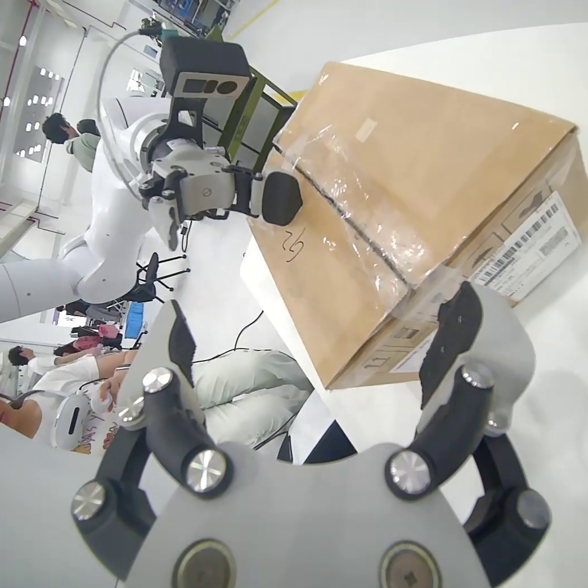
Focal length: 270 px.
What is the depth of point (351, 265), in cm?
22.6
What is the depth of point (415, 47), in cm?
43.7
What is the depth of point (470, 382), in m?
0.067
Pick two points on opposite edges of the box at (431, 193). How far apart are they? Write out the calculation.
Physical size ≈ 25.0 cm
Endpoints: (383, 383), (458, 89)
Size in pixels = √((458 - 383)² + (383 - 89)²) = 303 px
